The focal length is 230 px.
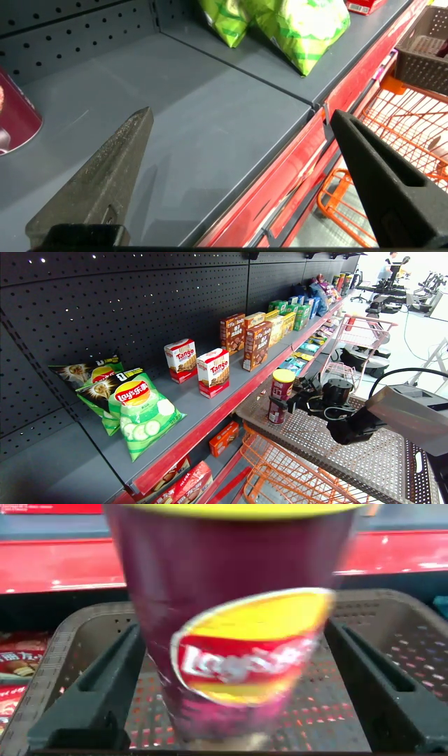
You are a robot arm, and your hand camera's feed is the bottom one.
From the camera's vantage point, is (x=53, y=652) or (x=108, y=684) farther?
(x=53, y=652)

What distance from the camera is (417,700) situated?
0.231 ft

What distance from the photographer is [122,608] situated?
0.218 metres

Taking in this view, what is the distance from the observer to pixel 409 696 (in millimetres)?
71

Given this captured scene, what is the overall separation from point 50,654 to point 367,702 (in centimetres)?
21.1

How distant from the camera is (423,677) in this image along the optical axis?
0.229 m

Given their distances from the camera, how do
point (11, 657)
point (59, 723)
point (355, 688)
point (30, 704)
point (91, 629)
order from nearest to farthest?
point (59, 723)
point (355, 688)
point (30, 704)
point (91, 629)
point (11, 657)

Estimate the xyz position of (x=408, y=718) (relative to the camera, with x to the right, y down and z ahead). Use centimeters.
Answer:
(5.3, 2.6, 6.5)

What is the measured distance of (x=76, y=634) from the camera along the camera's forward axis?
195 millimetres

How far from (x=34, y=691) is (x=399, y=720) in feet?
0.668

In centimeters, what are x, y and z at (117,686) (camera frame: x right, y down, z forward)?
(-3.7, 2.0, 8.0)

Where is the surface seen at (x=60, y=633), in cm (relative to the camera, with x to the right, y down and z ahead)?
(-13.8, 0.4, 19.4)

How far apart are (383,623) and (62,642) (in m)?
0.323

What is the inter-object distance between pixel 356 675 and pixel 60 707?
104 mm

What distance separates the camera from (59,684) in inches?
6.48

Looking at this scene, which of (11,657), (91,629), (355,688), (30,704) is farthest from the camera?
(11,657)

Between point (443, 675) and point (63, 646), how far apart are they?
0.337 metres

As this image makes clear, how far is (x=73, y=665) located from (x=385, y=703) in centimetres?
20.6

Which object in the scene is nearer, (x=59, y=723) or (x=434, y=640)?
(x=59, y=723)

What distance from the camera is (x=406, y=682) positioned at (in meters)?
0.078

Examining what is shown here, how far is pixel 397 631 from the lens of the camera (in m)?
0.250

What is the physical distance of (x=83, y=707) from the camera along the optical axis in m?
0.067

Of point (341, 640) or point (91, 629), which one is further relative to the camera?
point (91, 629)
